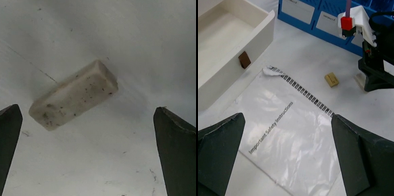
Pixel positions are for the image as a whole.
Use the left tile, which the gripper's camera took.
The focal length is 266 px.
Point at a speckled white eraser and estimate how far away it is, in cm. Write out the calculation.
Position in the image: (74, 95)
Edge pixels: (63, 81), (82, 112)
Span in the image = sqrt((82 - 63)^2 + (112 - 81)^2) = 36 px
True span: about 2.2 cm
Depth = focal length * true span / span in the image = 266 * 2.2 / 36 = 16.3 cm
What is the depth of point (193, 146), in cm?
8.9
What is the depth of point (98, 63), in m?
0.15
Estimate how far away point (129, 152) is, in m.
0.19
